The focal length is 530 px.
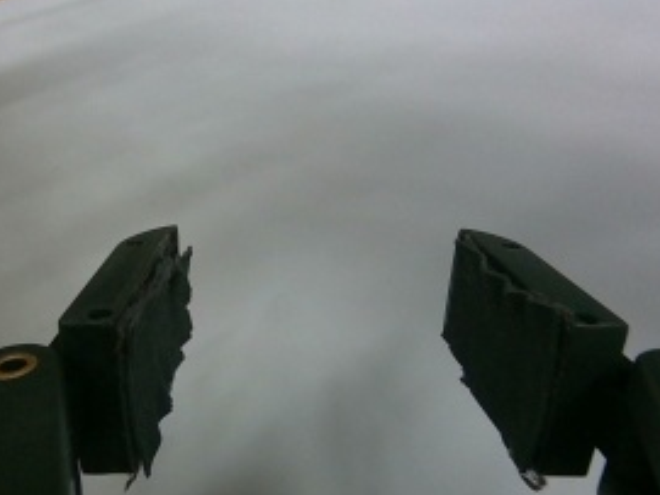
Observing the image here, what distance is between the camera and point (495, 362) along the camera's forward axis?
0.093 m

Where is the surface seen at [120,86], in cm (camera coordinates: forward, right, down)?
(30.7, -12.7, -9.7)

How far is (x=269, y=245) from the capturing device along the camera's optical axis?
0.735 ft

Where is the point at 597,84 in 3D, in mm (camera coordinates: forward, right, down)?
(335, 158, -97)

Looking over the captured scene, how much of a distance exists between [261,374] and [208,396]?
20 mm

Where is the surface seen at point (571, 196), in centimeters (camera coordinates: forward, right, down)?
(26.0, 11.1, -2.4)

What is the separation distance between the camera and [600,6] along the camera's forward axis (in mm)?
418

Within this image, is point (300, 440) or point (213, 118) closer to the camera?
point (300, 440)

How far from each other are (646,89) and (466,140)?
0.129 m

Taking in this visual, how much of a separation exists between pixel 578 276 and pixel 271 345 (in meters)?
0.127

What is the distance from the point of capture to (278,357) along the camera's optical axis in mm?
187

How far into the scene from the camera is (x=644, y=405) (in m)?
0.069

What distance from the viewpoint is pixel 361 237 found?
0.757 feet

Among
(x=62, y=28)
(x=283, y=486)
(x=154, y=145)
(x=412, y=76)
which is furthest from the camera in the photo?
(x=62, y=28)

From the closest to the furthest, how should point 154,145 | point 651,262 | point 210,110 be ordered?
point 651,262
point 154,145
point 210,110

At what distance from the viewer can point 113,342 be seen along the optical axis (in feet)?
0.226

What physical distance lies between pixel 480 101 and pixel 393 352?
0.183 m

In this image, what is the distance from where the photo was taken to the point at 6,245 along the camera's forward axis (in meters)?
0.213

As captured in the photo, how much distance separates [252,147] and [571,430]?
220 mm

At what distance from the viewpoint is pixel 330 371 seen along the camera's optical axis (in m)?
0.184

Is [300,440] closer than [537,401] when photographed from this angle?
No

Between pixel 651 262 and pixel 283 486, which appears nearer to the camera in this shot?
pixel 283 486

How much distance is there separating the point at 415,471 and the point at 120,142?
0.211m
